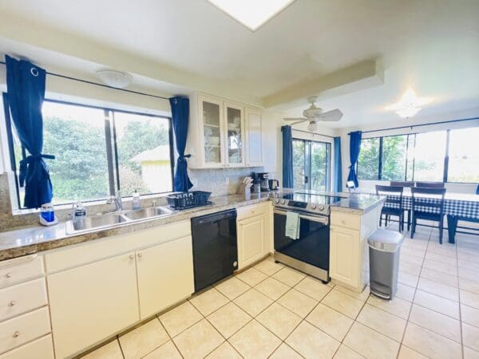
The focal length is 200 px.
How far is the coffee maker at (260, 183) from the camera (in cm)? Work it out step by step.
Edge pixels: (260, 172), (260, 191)
Real span ≈ 30.7 cm
Span in pixels = 191 - 172 = 19 px
Depth = focal length · real span / span in pixels = 200 · 30.7 / 19 = 323.2 cm
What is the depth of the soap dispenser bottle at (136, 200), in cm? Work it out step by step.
Edge pixels: (136, 189), (136, 209)
Real span ≈ 21.1 cm
Span in pixels = 209 - 189 = 20 px
Depth = focal length · real span / span in pixels = 200 · 21.1 / 20 = 211.0 cm
